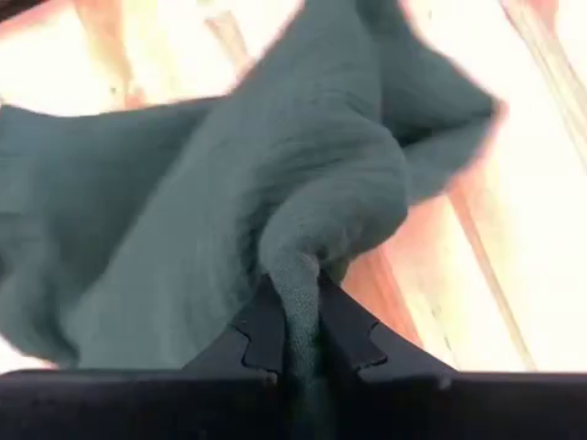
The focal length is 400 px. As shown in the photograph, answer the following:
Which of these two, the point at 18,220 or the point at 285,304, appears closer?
the point at 285,304

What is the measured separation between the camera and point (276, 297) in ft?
0.283

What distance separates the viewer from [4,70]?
32.4cm

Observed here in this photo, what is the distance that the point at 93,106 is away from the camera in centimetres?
30.5

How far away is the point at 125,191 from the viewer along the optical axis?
24.6 centimetres

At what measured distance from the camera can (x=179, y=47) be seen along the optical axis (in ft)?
1.008

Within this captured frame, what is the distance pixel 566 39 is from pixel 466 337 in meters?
0.203

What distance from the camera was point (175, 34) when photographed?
12.19 inches

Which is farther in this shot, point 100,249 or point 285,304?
point 100,249

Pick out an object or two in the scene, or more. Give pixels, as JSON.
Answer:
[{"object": "green cloth", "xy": [220, 197]}]

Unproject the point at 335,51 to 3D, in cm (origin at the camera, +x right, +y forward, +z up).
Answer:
(1.6, 15.3, 6.4)

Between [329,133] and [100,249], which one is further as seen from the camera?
[100,249]

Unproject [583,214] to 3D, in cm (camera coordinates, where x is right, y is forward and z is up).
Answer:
(17.1, 24.9, 0.3)

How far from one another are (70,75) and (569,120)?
1.199 feet

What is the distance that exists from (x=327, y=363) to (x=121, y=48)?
327 millimetres

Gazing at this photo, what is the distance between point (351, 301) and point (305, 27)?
0.406 feet

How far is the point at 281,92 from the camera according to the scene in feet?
0.480

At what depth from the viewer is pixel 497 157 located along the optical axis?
262mm
